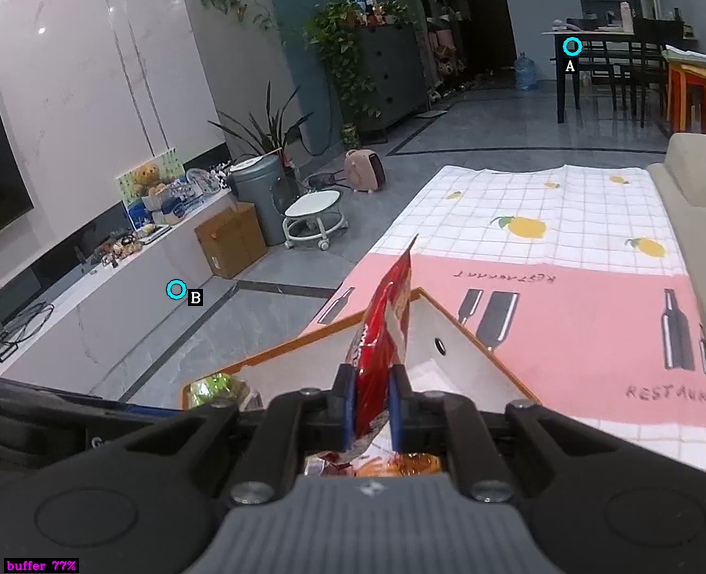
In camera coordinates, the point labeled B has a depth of 5.5 feet.
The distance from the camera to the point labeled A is 9.0 feet.
